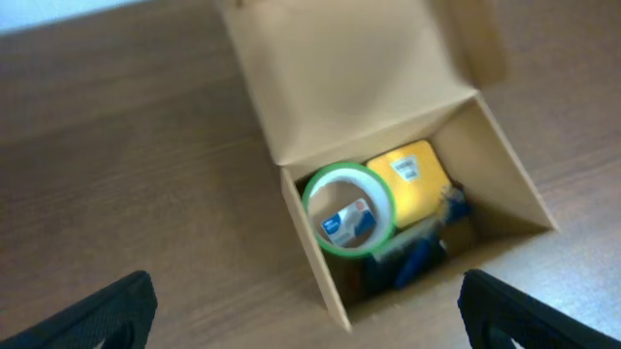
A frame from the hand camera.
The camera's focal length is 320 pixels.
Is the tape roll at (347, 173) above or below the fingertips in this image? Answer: above
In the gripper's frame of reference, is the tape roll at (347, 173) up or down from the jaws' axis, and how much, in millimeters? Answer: 66 mm down
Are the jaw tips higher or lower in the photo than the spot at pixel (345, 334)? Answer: higher
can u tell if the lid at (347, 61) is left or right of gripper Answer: right
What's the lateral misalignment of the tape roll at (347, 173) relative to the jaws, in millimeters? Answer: 38 mm right
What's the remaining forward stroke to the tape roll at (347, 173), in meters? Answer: 0.215 m
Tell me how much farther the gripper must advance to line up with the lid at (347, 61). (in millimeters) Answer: 210 mm
